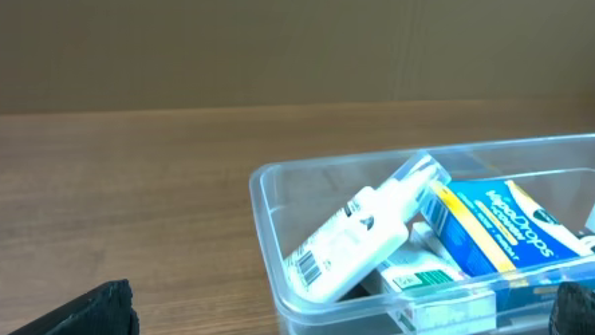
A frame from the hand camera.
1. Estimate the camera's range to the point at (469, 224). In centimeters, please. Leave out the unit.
27.9
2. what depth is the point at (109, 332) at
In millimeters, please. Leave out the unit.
92
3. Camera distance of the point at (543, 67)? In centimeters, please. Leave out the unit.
65.1
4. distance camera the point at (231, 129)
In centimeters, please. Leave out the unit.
56.1
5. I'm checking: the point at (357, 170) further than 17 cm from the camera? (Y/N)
Y
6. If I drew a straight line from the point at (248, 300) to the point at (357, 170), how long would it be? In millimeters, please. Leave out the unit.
124
